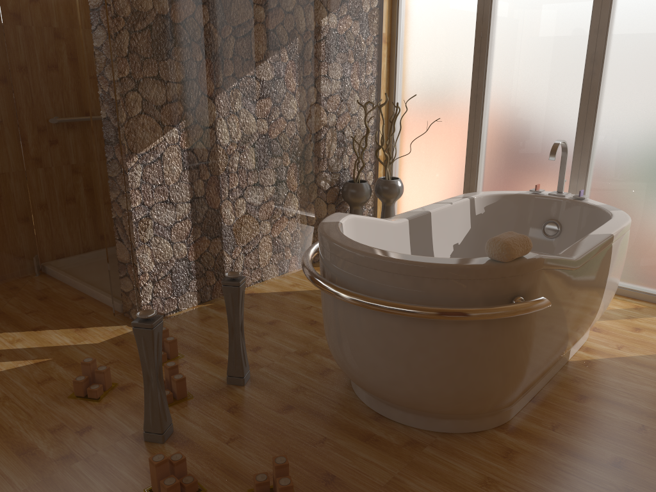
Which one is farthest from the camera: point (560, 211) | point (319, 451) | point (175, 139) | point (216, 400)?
point (560, 211)

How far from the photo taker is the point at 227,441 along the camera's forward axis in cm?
201

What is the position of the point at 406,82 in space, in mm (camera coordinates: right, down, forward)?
(551, -1150, 3992)

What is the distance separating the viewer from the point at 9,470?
6.09 feet

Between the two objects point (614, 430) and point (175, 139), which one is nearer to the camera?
point (614, 430)

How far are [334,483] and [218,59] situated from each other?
211 cm

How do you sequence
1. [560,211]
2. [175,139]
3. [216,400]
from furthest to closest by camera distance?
[560,211]
[175,139]
[216,400]

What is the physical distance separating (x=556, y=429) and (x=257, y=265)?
6.26ft

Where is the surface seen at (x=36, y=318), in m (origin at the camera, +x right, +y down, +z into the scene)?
(-1.53, 0.38, 2.98)

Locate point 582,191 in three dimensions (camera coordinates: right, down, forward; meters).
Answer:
(1.36, -0.29, 3.04)

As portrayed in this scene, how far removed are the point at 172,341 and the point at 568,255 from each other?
1.70 meters

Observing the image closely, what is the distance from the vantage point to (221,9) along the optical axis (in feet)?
9.37

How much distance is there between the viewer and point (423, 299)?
1765 mm

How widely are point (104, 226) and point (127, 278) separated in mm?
292

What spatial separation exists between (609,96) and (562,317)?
1695 millimetres

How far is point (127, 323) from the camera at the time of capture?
9.58ft

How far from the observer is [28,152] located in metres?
3.48

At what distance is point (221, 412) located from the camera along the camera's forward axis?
7.13 feet

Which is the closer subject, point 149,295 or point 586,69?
point 149,295

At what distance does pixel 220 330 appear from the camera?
285 cm

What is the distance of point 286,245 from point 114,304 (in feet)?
3.56

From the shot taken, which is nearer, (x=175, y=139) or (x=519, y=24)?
(x=175, y=139)

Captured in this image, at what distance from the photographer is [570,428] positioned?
6.83 feet
